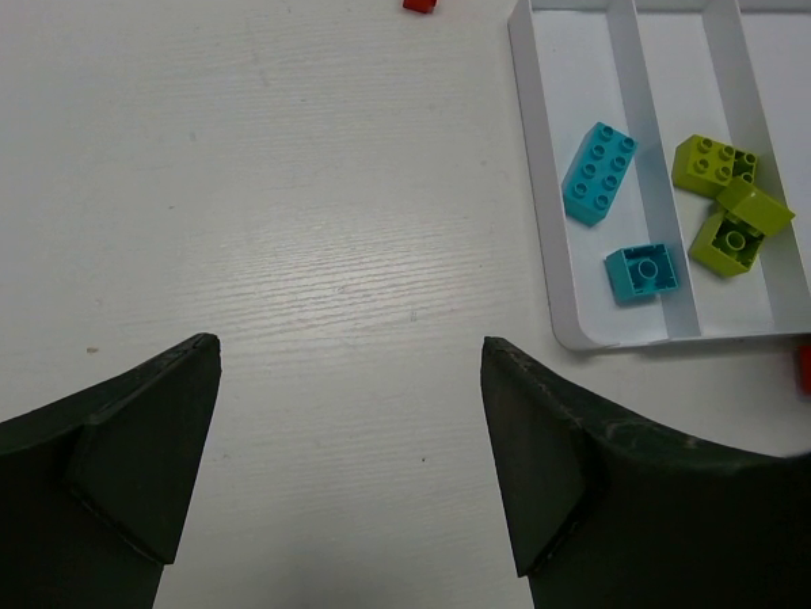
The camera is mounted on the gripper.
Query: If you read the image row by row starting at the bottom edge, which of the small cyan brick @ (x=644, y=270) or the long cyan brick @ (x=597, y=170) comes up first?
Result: The small cyan brick.
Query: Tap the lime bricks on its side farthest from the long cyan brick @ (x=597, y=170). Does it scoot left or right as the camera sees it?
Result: Left.
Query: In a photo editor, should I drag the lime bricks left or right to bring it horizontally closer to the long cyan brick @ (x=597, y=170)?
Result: Left.
